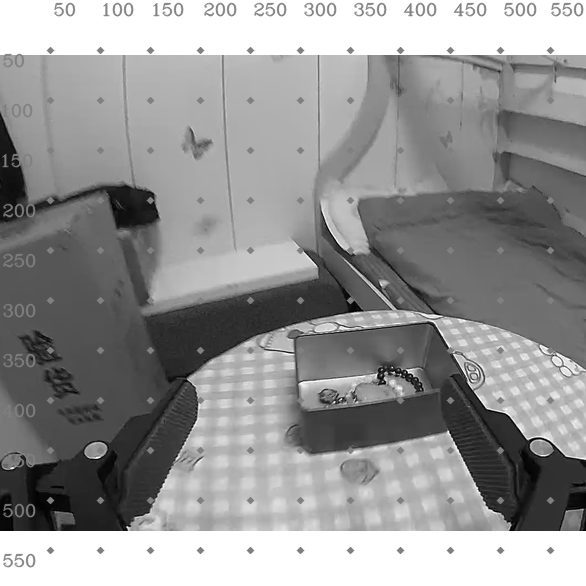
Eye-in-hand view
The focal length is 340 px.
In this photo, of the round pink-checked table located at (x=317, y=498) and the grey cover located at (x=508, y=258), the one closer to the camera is the round pink-checked table.
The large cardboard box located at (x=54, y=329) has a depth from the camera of 26.3 inches.
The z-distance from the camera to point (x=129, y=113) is 42.2 inches.
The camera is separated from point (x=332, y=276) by 52.3 inches.
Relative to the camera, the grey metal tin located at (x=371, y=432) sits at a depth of 10.5 inches.
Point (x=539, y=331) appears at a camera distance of 26.8 inches.
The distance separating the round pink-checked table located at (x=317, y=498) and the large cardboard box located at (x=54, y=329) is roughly 29.1 inches.
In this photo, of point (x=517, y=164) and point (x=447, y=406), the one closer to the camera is point (x=447, y=406).
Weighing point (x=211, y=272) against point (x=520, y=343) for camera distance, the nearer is point (x=520, y=343).
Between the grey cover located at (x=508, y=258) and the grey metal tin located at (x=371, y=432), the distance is 39.3 inches.
